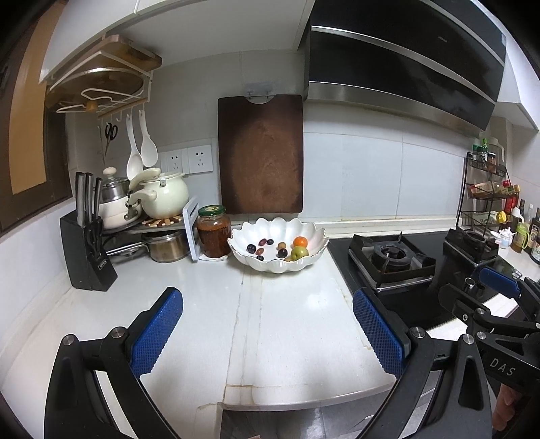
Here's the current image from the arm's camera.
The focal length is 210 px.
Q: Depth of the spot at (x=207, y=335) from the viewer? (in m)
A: approximately 0.348 m
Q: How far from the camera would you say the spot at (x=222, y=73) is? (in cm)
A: approximately 53.1 cm
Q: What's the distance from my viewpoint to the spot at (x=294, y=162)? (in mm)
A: approximately 629 mm
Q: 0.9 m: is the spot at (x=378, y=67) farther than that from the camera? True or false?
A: false
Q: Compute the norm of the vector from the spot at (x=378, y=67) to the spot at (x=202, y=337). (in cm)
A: approximately 81.2 cm
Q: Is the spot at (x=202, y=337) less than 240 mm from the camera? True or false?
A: false
